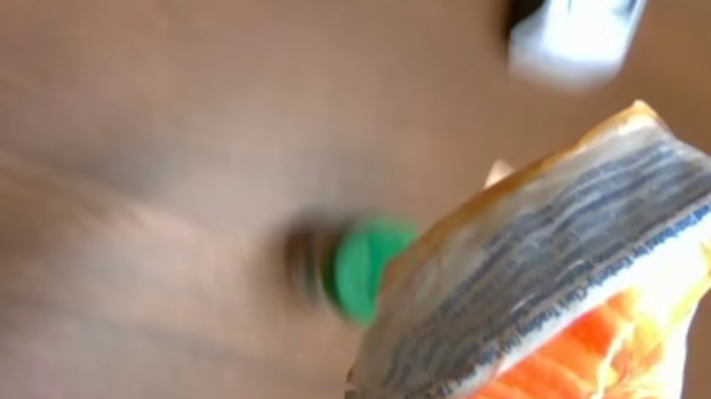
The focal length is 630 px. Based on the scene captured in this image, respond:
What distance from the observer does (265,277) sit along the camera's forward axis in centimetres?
44.0

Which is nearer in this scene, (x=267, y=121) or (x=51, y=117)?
(x=51, y=117)

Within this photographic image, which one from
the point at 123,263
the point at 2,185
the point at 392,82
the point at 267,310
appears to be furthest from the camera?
the point at 392,82

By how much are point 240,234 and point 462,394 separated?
1.238ft

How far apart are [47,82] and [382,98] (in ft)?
0.718

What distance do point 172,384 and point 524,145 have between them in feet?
1.084

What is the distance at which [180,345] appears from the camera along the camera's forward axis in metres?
0.417

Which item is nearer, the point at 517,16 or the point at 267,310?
the point at 267,310

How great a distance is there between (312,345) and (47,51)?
0.249 meters

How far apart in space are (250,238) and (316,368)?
0.105 metres

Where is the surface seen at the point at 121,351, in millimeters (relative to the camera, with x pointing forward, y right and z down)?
(402, -142, 94)

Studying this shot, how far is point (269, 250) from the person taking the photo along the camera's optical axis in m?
0.441

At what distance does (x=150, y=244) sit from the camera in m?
0.410

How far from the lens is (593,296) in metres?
0.066

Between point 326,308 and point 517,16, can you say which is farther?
point 517,16

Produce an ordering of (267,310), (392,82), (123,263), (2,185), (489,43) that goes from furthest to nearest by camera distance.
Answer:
(489,43) → (392,82) → (267,310) → (123,263) → (2,185)

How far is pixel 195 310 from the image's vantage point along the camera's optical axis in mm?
421

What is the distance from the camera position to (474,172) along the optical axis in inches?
20.10

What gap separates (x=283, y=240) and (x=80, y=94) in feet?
0.505

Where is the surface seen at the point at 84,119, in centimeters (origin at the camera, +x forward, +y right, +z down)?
(39.6, -16.0, -4.8)

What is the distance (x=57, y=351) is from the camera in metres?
0.388

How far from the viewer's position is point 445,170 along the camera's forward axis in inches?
19.63

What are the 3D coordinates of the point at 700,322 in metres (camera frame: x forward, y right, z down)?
(0.624, 0.361, 0.128)
